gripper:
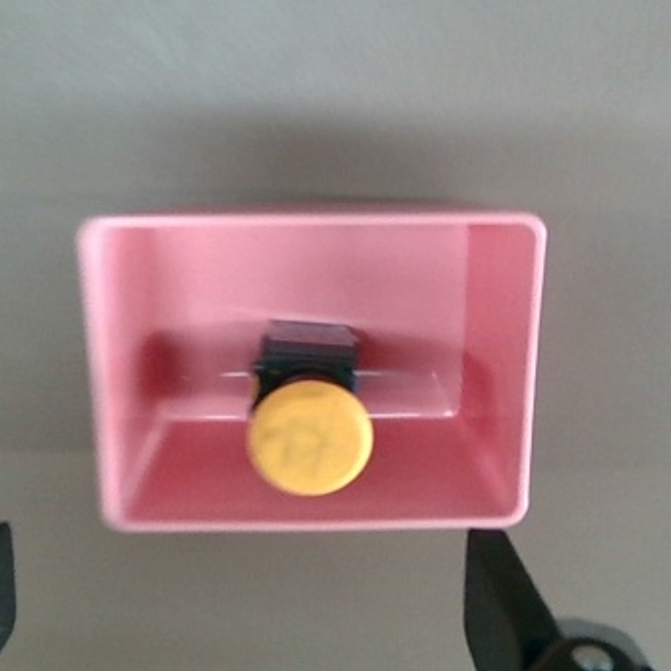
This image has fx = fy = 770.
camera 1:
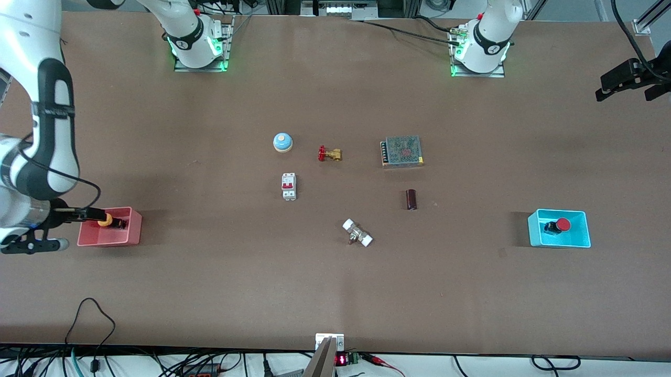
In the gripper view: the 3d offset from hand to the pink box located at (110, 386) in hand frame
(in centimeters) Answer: Relative to the gripper's fingertips, the pink box located at (110, 386) is positioned 5.1 centimetres to the left, 0.9 centimetres up and 9.5 centimetres forward.
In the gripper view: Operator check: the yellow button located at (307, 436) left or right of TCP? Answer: To center on the yellow button located at (307, 436), the arm must translate right.
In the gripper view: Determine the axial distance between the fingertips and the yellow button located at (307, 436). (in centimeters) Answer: Depth-wise, along the approach, the yellow button located at (307, 436) lies in front of the fingers by 7.6 centimetres.
